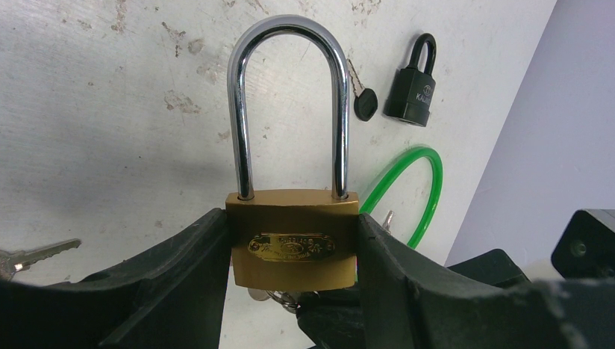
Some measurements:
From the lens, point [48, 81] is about 0.137 metres away.
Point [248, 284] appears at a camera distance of 0.142 metres.
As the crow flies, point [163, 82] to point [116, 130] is 0.035 metres.
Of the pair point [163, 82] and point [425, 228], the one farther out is point [425, 228].
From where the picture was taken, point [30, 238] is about 0.151 metres away.
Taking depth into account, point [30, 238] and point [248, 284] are 0.109 metres apart.
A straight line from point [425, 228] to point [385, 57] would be 0.293 metres long.
